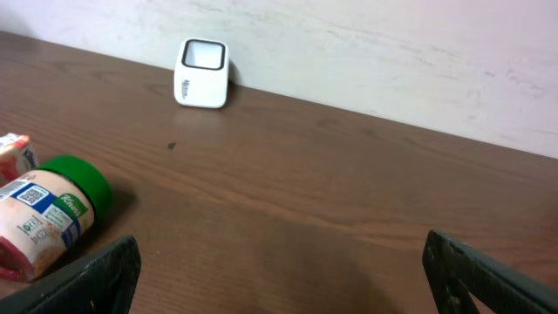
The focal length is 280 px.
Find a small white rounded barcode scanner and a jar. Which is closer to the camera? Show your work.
Small white rounded barcode scanner: pixel (202, 60), depth ≈ 49.4 cm
Jar: pixel (57, 199), depth ≈ 21.2 cm
Compare the depths: 21.2 < 49.4
Closer to the camera: jar
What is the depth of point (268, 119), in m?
0.498
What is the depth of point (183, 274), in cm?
24.2
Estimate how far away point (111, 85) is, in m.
0.507
